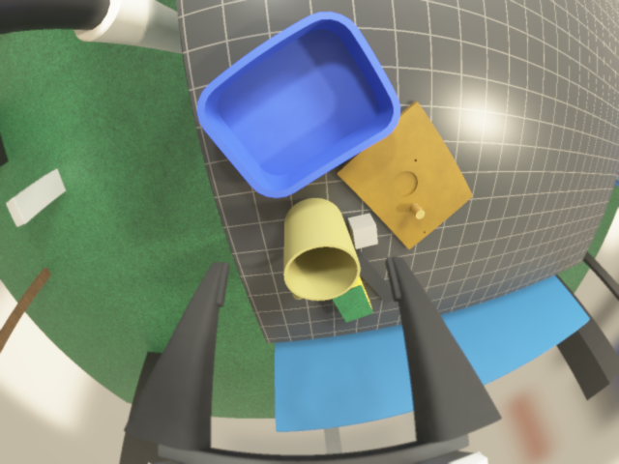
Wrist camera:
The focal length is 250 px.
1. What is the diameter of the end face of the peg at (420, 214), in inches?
0.6
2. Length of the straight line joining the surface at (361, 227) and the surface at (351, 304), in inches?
6.3
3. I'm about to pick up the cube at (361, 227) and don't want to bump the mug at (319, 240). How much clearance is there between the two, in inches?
0.3
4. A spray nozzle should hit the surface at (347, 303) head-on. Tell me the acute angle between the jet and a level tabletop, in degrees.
90
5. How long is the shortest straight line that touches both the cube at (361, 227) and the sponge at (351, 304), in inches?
3.3
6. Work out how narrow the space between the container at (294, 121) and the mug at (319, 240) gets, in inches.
1.6
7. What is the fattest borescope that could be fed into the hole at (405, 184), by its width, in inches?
1.6
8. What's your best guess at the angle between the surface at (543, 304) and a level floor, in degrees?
90
